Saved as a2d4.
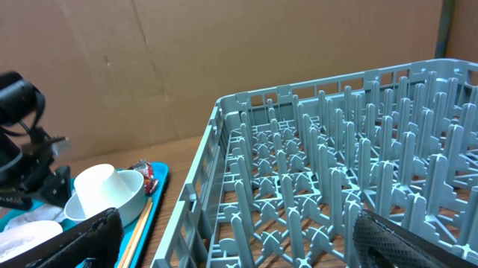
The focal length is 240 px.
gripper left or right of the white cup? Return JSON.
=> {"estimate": "right"}
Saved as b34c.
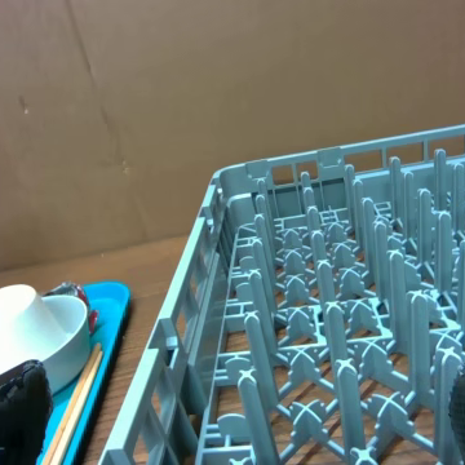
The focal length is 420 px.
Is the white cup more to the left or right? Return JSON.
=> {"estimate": "left"}
